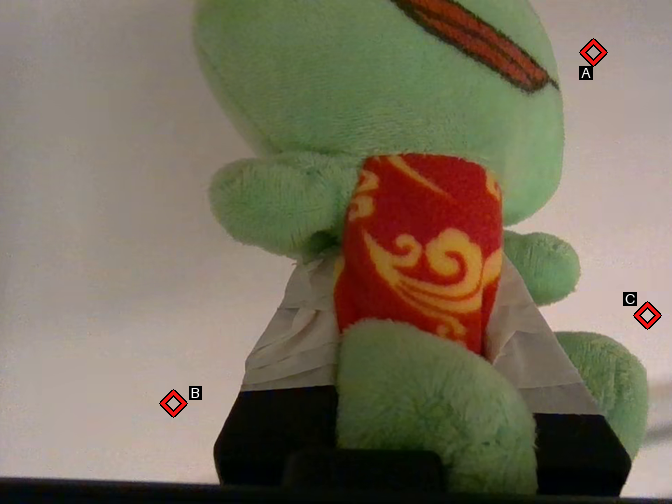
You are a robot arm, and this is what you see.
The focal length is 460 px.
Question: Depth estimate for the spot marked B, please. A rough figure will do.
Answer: 26 centimeters

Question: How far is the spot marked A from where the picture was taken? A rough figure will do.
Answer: 32 centimeters

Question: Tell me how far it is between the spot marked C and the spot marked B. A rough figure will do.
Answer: 29 centimeters

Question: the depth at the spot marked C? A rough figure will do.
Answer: 28 centimeters

